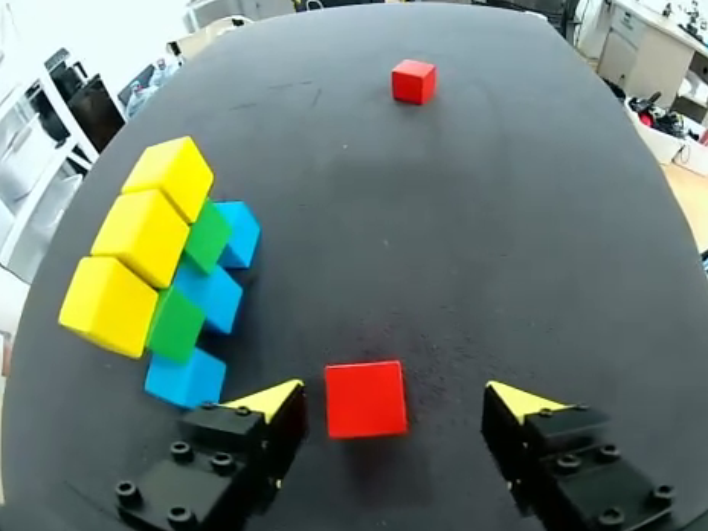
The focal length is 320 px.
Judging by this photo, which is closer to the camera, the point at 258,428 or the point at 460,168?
the point at 258,428

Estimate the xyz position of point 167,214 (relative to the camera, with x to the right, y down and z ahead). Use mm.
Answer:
(-80, -21, 119)

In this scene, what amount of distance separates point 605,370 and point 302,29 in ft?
1.957

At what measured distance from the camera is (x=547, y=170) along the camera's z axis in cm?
20.1

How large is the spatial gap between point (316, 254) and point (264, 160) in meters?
0.109

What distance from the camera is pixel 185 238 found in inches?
5.21

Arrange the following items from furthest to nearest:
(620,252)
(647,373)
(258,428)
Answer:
1. (620,252)
2. (647,373)
3. (258,428)

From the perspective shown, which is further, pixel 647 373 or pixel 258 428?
pixel 647 373

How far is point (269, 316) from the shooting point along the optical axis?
0.176 m

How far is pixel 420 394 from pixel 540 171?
179 millimetres

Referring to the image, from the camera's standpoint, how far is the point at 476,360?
145 mm

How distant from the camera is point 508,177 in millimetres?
201

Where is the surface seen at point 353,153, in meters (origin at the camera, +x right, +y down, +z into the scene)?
(-0.002, -0.085, 0.235)

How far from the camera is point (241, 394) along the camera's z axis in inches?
6.12

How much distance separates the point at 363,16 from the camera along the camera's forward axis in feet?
1.428

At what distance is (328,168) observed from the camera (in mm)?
230

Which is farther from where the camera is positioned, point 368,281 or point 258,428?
point 368,281

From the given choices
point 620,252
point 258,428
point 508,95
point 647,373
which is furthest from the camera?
point 508,95

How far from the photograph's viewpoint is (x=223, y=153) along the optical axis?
0.875 feet

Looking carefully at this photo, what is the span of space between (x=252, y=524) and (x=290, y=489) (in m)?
0.033

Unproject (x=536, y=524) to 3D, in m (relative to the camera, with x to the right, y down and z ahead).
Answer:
(0.081, 0.124, 0.096)

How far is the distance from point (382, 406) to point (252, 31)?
680mm

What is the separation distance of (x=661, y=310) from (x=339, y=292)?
0.206 m
